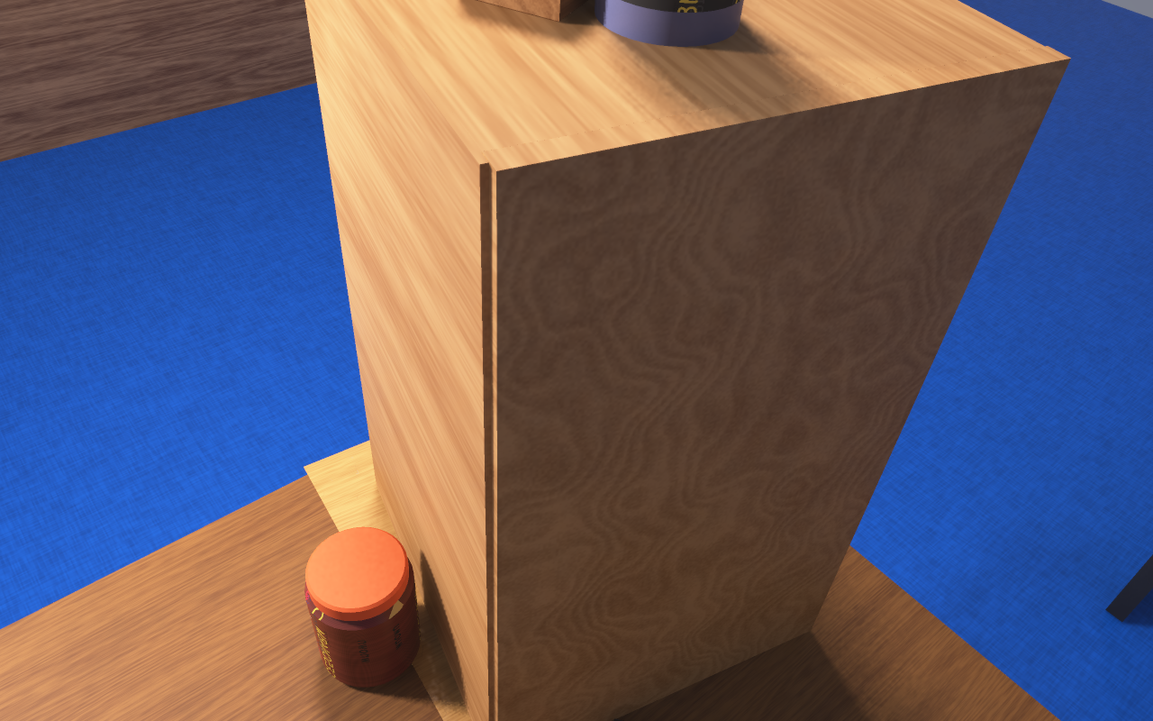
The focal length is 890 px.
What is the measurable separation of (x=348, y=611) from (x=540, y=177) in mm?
404

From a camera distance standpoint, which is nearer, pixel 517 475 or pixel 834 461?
pixel 517 475

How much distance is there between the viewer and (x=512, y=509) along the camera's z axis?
17.23 inches

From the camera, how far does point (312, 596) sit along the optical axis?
61.8cm

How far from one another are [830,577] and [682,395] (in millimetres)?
320

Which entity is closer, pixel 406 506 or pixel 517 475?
pixel 517 475

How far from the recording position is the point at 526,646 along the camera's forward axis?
1.760ft

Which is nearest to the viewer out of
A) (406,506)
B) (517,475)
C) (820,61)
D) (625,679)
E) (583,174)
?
(583,174)

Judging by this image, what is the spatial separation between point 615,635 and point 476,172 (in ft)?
1.21

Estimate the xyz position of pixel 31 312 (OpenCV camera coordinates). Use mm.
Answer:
(-1376, -122, 2252)

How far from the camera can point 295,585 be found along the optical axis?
743mm

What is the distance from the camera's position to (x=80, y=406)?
2029 mm

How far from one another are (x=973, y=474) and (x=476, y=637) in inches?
69.88

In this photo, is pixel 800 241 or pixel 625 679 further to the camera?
pixel 625 679

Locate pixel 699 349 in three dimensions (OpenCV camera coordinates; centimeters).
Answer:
(5.8, -0.5, 42.1)

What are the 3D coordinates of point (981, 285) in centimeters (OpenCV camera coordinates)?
(117.1, -21.8, 257.6)

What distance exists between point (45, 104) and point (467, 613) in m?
2.83

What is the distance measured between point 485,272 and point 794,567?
39.9cm

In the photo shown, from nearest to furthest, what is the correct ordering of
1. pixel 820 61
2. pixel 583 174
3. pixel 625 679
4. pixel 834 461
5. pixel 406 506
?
pixel 583 174, pixel 820 61, pixel 834 461, pixel 625 679, pixel 406 506

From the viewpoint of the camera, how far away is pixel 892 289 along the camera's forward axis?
1.515 feet

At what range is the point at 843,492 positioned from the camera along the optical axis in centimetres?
59.5

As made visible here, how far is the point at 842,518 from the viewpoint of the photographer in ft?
2.04

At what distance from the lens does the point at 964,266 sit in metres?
0.48
